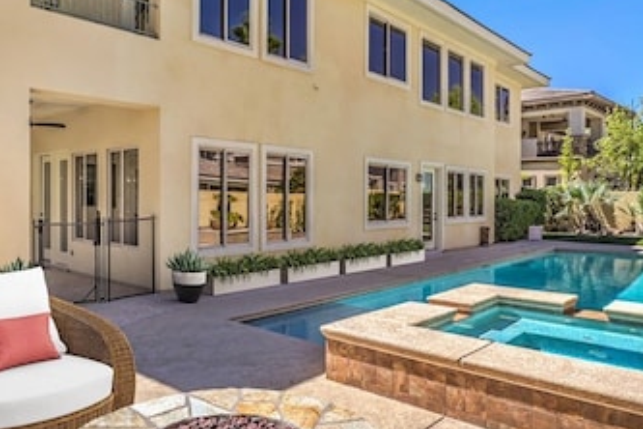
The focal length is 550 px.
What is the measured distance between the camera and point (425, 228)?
1756 cm

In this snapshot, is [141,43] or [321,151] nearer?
[141,43]

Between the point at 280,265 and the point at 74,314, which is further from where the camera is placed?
the point at 280,265

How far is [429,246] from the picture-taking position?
17621 millimetres

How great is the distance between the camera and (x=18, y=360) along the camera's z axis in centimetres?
387

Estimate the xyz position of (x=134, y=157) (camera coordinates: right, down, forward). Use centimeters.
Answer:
(-369, -113, 1059)

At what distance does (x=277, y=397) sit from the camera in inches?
141

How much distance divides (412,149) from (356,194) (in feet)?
10.0

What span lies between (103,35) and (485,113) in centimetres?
1499

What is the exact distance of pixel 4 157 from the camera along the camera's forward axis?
26.1 feet

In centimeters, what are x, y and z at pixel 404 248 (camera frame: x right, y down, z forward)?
(223, 90, 1490)

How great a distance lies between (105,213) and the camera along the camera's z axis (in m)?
11.3

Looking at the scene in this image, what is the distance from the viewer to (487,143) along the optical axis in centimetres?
2040

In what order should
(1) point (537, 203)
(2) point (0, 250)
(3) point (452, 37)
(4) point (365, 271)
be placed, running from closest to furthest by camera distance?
(2) point (0, 250) → (4) point (365, 271) → (3) point (452, 37) → (1) point (537, 203)

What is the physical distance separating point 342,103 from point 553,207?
1443 centimetres

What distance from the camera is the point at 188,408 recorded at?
3347mm

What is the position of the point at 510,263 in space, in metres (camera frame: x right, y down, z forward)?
(5.32, 1.38, 15.64)

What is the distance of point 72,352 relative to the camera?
427 centimetres

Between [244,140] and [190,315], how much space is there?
14.2ft

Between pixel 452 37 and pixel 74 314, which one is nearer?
pixel 74 314

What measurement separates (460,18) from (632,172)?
1680 centimetres

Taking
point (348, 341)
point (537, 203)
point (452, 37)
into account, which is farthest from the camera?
point (537, 203)

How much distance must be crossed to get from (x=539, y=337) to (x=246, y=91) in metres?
7.21
